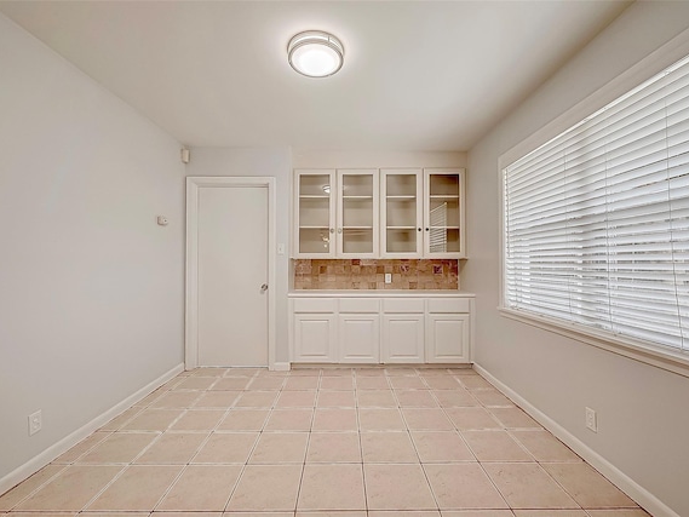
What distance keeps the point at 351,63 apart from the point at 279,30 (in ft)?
1.62

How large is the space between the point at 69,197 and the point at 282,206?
6.20 ft

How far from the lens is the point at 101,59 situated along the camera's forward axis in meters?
2.06

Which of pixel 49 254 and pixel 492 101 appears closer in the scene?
pixel 49 254

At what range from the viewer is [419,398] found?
9.38ft

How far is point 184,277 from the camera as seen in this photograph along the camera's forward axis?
3.58 m

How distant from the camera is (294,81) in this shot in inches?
91.0

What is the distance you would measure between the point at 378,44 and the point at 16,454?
9.76ft

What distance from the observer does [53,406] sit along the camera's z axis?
196cm

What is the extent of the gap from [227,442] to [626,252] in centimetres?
256

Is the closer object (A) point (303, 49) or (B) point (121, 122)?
(A) point (303, 49)

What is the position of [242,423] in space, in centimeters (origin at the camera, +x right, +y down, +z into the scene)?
(-75, 121, 243)

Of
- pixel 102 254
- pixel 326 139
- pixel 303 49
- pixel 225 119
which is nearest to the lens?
pixel 303 49

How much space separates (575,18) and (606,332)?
5.41ft

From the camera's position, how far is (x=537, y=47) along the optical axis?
1952 millimetres

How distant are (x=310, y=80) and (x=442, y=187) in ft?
7.09

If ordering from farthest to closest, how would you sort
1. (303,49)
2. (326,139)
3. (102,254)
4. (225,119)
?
(326,139), (225,119), (102,254), (303,49)

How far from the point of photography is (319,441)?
2178 mm

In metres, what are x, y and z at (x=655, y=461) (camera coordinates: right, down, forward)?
(1.41, 0.92, 1.52)

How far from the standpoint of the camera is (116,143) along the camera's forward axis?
8.26 feet

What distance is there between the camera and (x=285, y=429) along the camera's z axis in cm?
234

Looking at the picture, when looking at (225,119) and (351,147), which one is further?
(351,147)

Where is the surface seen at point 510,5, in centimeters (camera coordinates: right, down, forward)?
(81, -124, 164)
